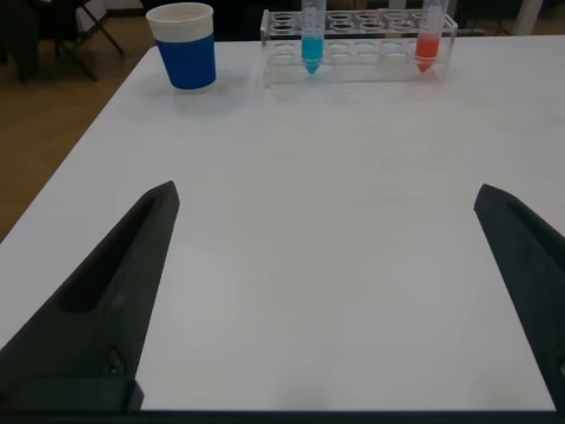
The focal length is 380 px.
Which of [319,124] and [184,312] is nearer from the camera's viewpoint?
[184,312]

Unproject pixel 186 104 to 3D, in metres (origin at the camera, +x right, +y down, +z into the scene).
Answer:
(-0.118, -0.133, 0.471)

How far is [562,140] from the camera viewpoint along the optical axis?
385 mm

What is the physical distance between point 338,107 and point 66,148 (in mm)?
1631

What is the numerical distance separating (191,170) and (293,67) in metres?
0.24

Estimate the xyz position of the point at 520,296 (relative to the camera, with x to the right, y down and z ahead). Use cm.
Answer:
(6.5, 2.3, 10.1)

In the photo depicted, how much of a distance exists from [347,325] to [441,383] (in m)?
0.06

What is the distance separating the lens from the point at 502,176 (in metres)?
0.35

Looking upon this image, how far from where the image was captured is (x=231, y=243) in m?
0.30

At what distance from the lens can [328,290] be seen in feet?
0.88

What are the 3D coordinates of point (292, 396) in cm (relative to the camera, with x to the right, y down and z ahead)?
(0.6, 10.6, 21.7)

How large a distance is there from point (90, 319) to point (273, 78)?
0.48m

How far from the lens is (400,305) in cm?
25.6

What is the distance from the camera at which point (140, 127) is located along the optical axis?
0.43 metres

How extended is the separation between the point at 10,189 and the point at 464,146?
1.70 m

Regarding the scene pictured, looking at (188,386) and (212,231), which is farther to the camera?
(212,231)

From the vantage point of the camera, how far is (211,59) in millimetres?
476

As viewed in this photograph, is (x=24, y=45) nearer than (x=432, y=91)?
No

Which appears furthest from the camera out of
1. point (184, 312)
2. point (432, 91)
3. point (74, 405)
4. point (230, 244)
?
point (432, 91)

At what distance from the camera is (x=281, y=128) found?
0.42 meters

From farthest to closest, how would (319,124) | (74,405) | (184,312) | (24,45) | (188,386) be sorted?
1. (24,45)
2. (319,124)
3. (184,312)
4. (188,386)
5. (74,405)

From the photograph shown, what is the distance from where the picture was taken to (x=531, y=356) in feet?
0.74

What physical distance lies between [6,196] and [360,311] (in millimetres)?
1674
